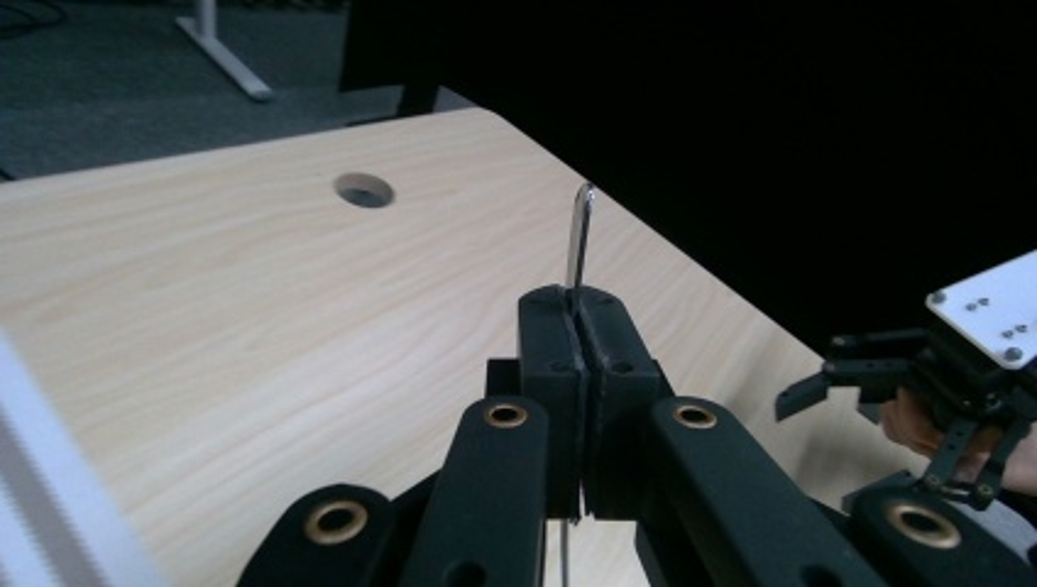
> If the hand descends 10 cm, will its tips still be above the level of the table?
yes
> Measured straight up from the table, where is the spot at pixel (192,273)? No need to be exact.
0 cm
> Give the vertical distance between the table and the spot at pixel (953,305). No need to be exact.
16 cm
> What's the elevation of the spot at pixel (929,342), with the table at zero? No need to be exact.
13 cm
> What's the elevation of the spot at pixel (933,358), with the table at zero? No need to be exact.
12 cm
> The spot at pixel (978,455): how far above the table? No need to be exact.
10 cm
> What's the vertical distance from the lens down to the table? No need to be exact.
27 cm
